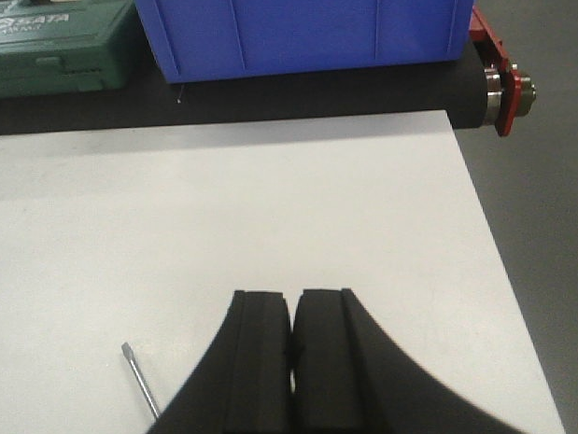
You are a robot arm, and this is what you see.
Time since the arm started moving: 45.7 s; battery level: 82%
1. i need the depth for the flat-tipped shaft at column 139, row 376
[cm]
roughly 40.4cm
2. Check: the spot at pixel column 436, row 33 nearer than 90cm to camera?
yes
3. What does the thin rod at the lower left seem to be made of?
Metal, probably steel
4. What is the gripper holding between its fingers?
It doesn't seem to be holding anything between its two black fingers.
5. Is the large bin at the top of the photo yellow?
No, the large bin at the top is blue, not yellow.
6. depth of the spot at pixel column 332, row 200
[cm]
roughly 54.4cm
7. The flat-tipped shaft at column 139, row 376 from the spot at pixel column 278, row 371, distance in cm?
roughly 35.9cm
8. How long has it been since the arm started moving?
It has been 45.7 s since the arm started moving.
